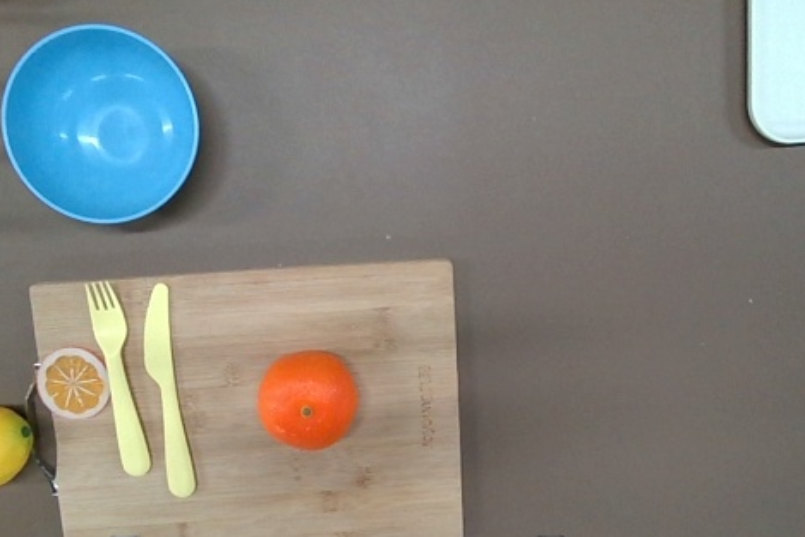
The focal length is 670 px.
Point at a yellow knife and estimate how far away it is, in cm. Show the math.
Position in the image: (158, 323)
Edges: (151, 291), (181, 497)
Span in pixels = sqrt((181 - 151)**2 + (497 - 291)**2) = 208 px
Actual span ~ 16.9 cm
Depth = focal length * actual span / span in pixels = 670 * 16.9 / 208 = 54.4 cm
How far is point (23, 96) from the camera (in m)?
0.46
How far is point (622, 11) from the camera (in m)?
0.51
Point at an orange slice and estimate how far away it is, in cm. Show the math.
Position in the image: (74, 388)
Edges: (36, 383), (107, 383)
Span in pixels = 107 - 36 = 71 px
Actual span ~ 5.5 cm
Depth = focal length * actual span / span in pixels = 670 * 5.5 / 71 = 51.9 cm
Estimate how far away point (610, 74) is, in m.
0.52
